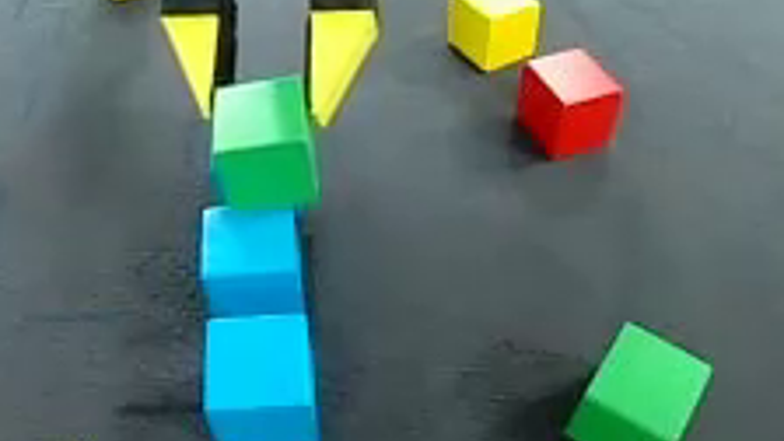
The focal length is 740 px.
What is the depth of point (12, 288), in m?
0.261
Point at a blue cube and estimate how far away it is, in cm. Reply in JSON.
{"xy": [257, 355], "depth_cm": 20.9}
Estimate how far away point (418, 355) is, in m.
0.239
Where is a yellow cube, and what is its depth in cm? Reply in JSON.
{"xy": [488, 15], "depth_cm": 31.6}
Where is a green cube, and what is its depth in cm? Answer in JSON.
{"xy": [645, 393], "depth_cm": 19.5}
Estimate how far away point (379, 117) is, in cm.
31.8
